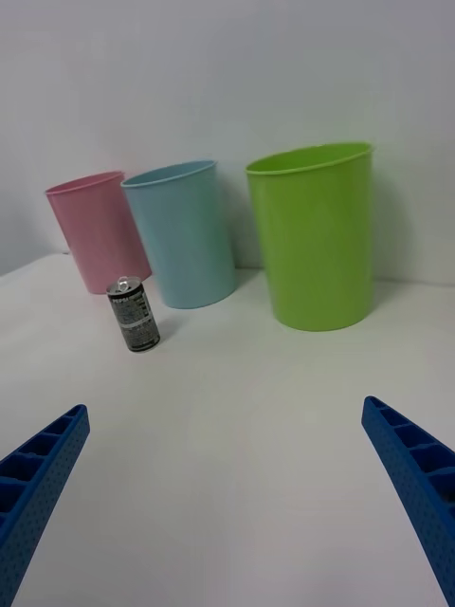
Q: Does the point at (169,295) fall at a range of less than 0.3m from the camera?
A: no
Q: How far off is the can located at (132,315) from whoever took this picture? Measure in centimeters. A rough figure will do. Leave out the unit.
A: 54
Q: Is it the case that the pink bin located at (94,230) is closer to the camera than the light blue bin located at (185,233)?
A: no
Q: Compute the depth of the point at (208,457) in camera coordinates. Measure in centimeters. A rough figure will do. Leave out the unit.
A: 37
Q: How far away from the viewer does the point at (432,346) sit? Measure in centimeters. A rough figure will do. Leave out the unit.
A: 45
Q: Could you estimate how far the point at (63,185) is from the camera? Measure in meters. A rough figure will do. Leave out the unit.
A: 0.80
